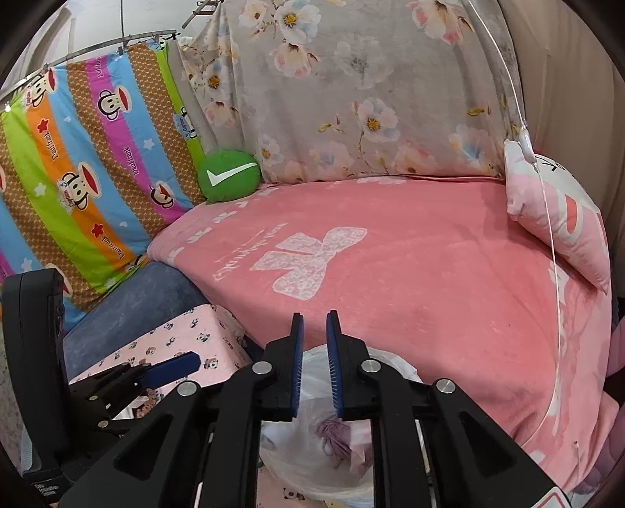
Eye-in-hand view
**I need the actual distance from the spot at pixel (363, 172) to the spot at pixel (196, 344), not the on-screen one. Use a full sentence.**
A string stretched from the spot at pixel (363, 172) to the spot at pixel (196, 344) would measure 83.8 centimetres.

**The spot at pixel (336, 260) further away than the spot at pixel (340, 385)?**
yes

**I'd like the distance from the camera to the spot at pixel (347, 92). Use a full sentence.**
The distance from the camera to the spot at pixel (347, 92) is 69.2 centimetres.

